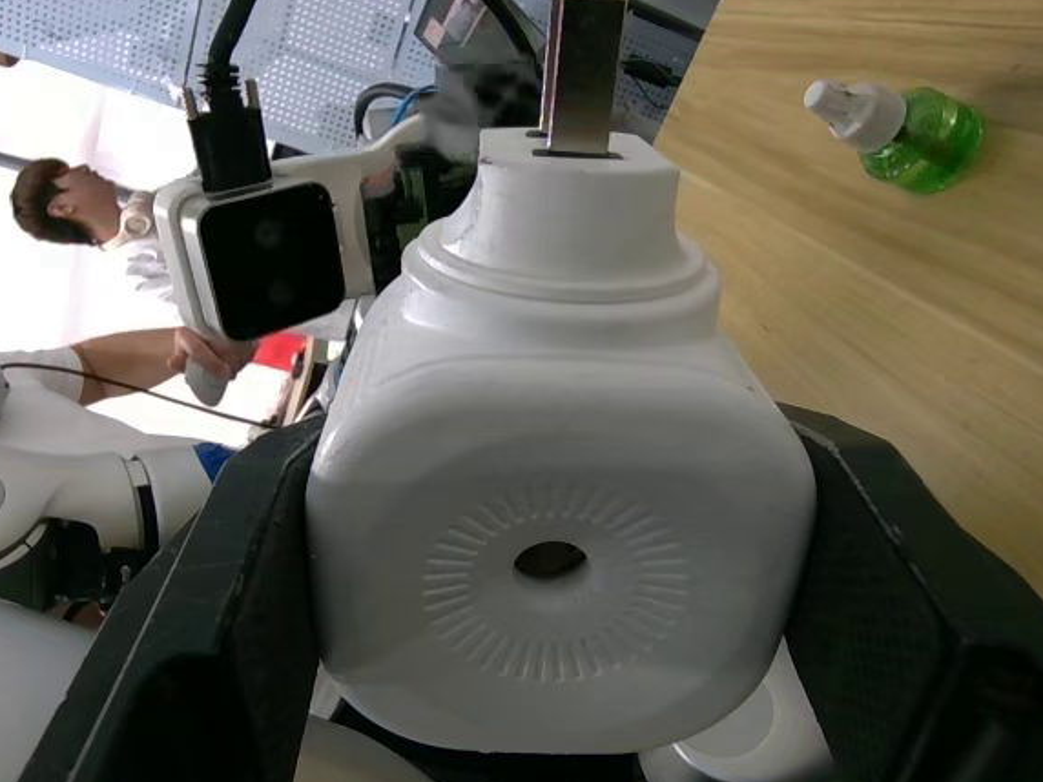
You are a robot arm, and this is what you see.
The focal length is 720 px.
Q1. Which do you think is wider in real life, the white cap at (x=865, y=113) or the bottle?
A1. the bottle

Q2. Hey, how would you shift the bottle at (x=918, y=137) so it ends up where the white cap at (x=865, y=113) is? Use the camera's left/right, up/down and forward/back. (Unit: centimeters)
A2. left 3 cm; up 1 cm; back 0 cm

